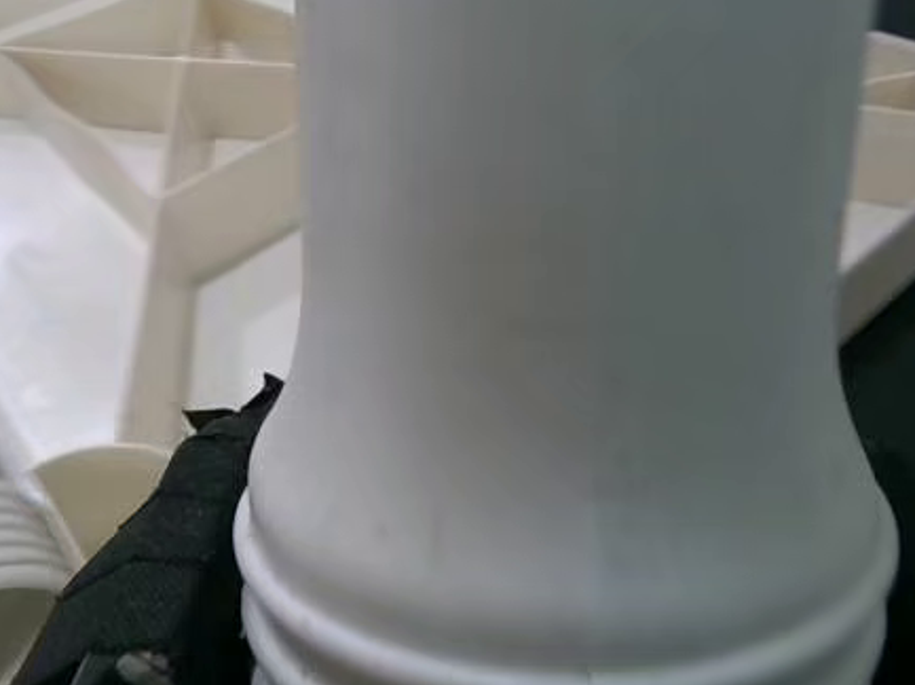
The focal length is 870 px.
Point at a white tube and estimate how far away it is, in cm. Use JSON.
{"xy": [567, 533], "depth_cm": 5.4}
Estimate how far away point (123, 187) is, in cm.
30.2
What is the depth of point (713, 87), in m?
0.053
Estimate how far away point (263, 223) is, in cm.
28.8
